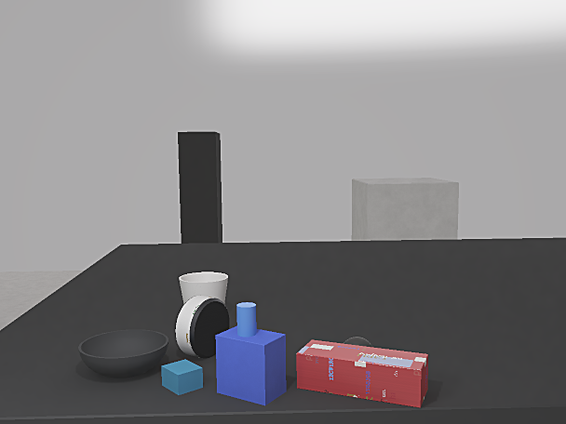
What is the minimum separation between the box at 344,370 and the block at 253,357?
1.6 centimetres
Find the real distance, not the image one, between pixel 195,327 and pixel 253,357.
14.6 centimetres
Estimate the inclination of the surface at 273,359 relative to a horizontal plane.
90 degrees
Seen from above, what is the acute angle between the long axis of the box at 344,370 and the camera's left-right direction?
22 degrees
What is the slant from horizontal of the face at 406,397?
90 degrees
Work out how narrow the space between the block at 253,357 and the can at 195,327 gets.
8.0 centimetres
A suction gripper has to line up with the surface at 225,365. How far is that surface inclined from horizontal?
90 degrees
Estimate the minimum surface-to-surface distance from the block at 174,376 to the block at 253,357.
2.4 centimetres
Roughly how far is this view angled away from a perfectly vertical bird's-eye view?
84 degrees
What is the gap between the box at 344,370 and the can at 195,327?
14.6 centimetres
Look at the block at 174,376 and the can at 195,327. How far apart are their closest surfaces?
4.2 centimetres
